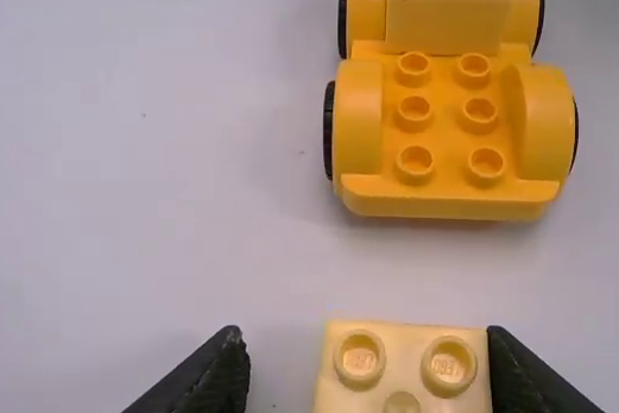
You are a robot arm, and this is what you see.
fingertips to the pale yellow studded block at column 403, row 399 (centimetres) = 1.4
